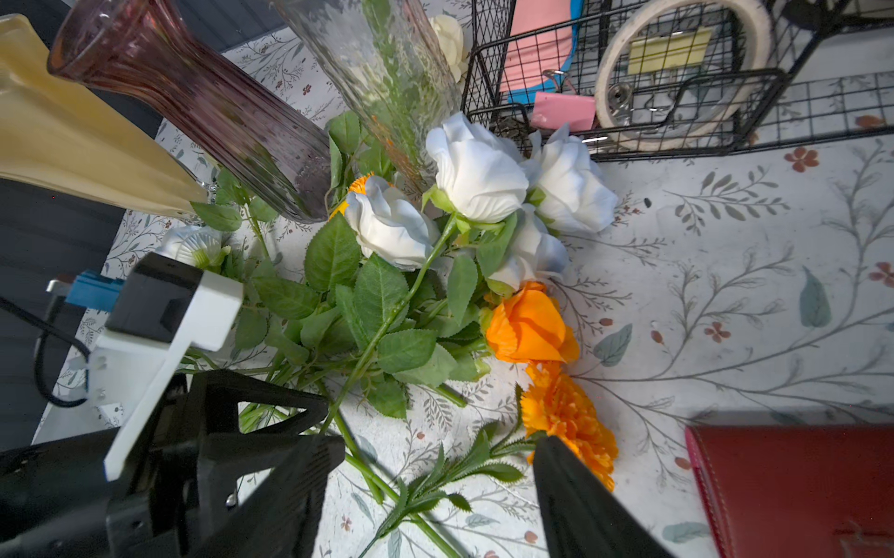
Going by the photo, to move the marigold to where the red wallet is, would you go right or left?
right
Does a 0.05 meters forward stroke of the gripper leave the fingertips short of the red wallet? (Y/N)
N
